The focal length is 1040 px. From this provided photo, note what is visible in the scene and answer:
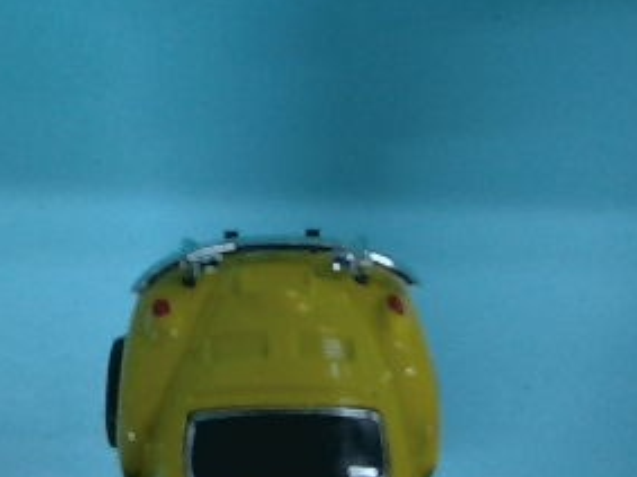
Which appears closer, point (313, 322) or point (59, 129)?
point (313, 322)

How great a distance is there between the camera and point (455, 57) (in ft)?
0.69

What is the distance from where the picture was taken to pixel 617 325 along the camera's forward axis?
22.2 centimetres

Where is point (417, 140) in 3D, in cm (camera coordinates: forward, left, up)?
(21.2, -2.0, 2.0)

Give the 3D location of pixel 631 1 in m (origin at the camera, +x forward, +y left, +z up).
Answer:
(0.211, -0.062, 0.047)

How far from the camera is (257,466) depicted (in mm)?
144

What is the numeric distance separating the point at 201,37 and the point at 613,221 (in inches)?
3.59

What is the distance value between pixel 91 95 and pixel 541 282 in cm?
9.9

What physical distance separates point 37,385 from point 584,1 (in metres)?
0.14

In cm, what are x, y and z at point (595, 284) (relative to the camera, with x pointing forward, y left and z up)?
(22.0, -5.6, -0.9)

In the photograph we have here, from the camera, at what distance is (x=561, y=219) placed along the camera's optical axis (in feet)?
0.71

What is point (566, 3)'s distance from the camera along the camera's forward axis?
8.28 inches

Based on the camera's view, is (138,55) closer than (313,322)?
No

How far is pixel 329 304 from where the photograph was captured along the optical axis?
0.16 meters

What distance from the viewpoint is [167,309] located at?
16.0cm

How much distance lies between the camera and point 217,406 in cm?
14.7

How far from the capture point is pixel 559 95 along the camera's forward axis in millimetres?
213

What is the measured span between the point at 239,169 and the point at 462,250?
4.8 cm

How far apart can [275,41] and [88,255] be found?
5.8cm

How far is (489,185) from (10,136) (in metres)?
0.10
